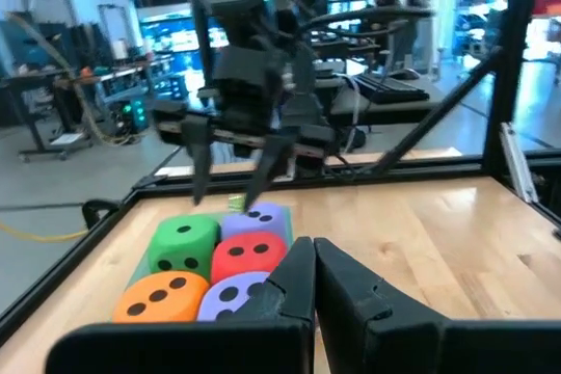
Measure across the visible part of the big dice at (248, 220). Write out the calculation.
Real size ≈ 8.6 cm
Edge pixels: (223, 219), (288, 223)
Apparent size = √((288 - 223)² + (223 - 219)²) = 65 px
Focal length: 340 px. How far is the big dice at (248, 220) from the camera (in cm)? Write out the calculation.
Distance from the camera = focal length × real size / apparent size = 340 × 8.6 / 65 = 45.0 cm
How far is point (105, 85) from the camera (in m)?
4.636
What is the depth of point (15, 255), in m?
2.190
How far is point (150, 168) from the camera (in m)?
3.441
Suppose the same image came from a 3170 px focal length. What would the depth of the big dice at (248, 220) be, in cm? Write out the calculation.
Distance from the camera = focal length × real size / apparent size = 3170 × 8.6 / 65 = 419.4 cm
